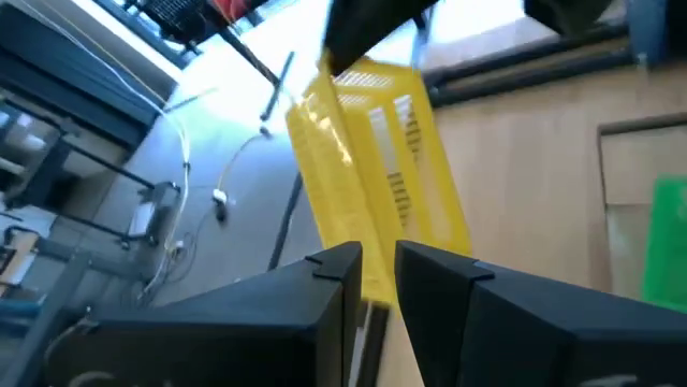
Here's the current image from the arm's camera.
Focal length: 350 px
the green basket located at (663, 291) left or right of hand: right
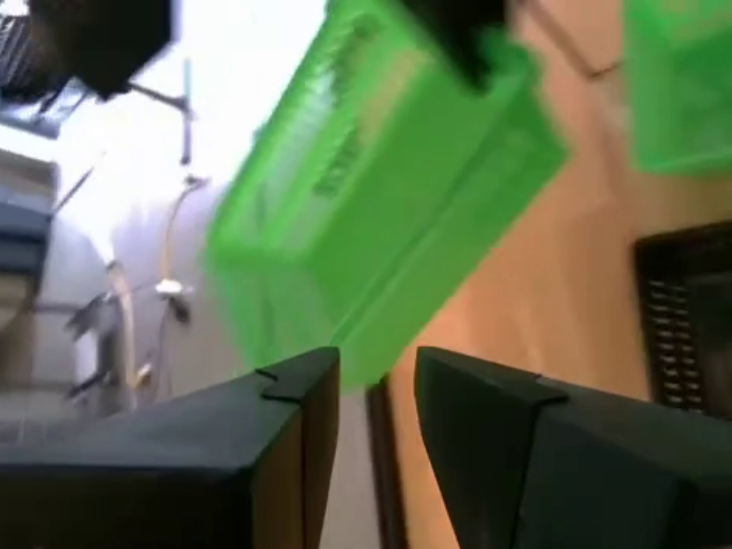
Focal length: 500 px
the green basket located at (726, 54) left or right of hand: right
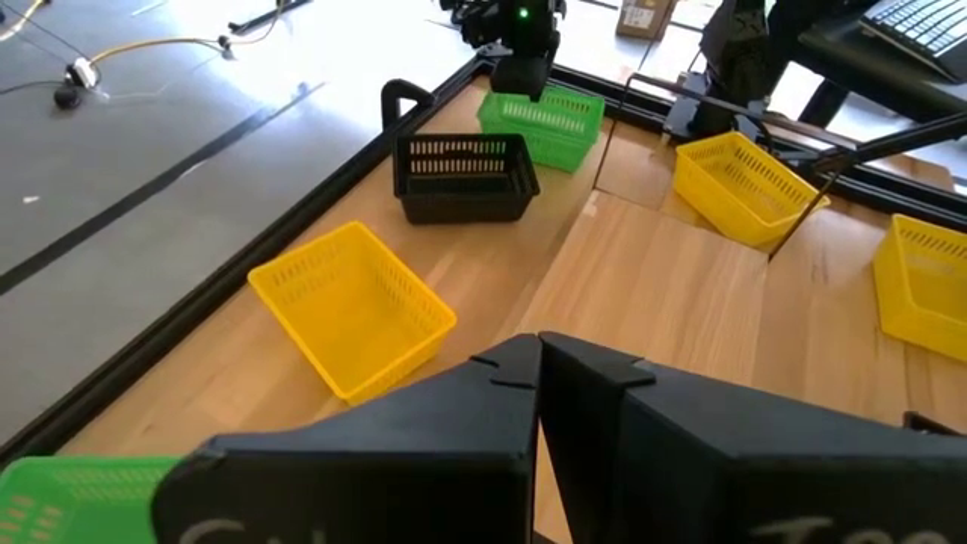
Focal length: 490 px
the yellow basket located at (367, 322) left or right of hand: left
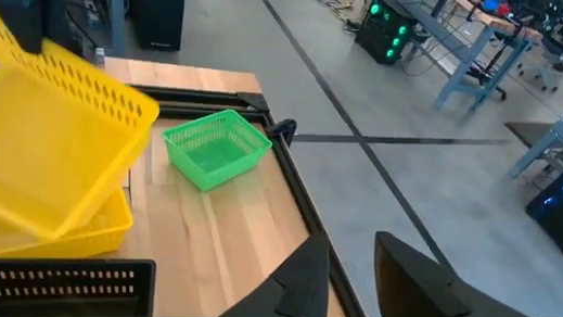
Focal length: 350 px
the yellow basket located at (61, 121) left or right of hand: left
